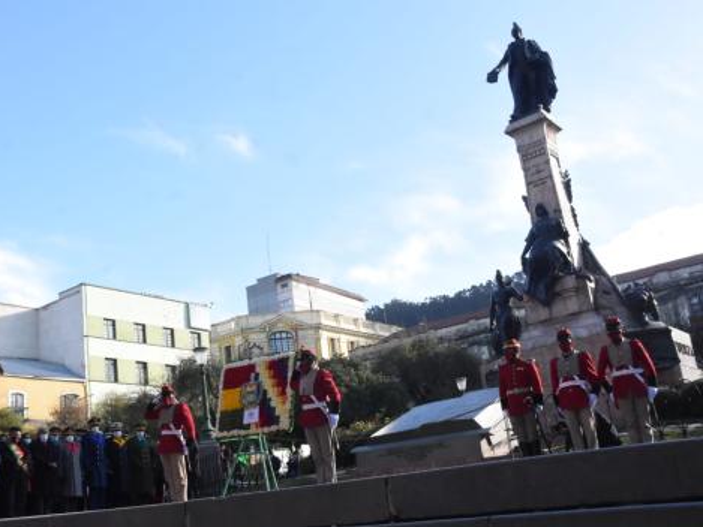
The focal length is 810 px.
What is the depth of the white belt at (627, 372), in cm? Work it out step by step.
Endpoints: (611, 374), (645, 380)
True span ~ 41.0 cm
Span in the image = sqrt((645 - 611)**2 + (380 - 374)**2) = 35 px
Depth = focal length * true span / span in the image = 810 * 41.0 / 35 = 948.9 cm
